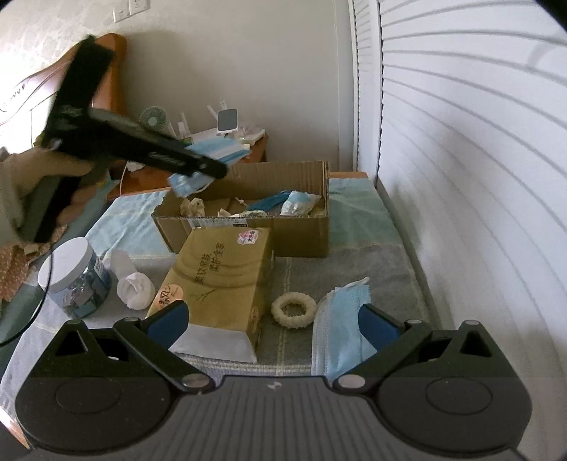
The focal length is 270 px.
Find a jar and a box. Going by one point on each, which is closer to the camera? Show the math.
Jar: at (79, 287), depth ≈ 27.4 cm
Box: at (298, 235), depth ≈ 30.3 cm
Compare the depths: 27.4 < 30.3
Closer to the camera: jar
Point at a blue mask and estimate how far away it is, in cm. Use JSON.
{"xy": [339, 346], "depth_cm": 20.3}
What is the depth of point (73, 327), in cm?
6.7
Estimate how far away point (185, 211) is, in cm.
38.7
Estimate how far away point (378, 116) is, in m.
0.436
